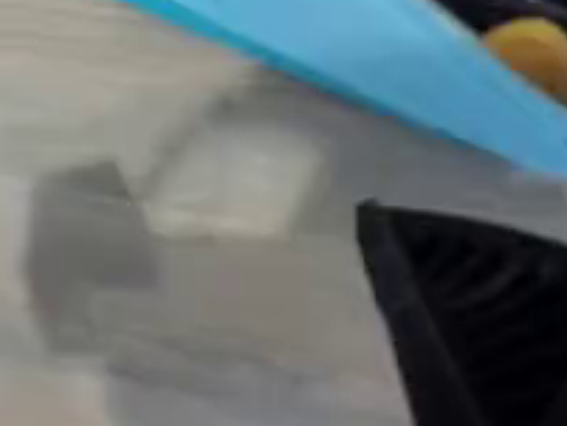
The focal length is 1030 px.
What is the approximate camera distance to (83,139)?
37.3cm

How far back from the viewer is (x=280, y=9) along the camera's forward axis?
0.31m

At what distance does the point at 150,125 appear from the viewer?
1.220 feet

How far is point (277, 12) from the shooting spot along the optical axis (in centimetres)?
31.3

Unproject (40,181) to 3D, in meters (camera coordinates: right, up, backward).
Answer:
(-0.090, 0.011, -0.374)

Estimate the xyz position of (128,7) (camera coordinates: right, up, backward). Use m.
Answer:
(-0.056, 0.075, -0.369)

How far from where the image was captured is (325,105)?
369 mm

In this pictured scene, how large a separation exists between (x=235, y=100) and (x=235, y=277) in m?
0.06

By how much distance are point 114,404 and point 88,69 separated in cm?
12.3

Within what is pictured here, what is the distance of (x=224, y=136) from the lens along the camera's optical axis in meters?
0.37

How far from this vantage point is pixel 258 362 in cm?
37.6

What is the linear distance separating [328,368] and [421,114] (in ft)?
0.35

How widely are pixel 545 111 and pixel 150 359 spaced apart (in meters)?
0.17

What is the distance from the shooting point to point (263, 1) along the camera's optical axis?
1.024 ft

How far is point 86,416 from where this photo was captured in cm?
37.9

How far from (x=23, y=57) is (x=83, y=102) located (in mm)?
28

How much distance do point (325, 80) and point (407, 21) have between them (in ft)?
0.21

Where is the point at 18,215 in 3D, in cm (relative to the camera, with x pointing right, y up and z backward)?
(-9.8, -0.1, -37.5)
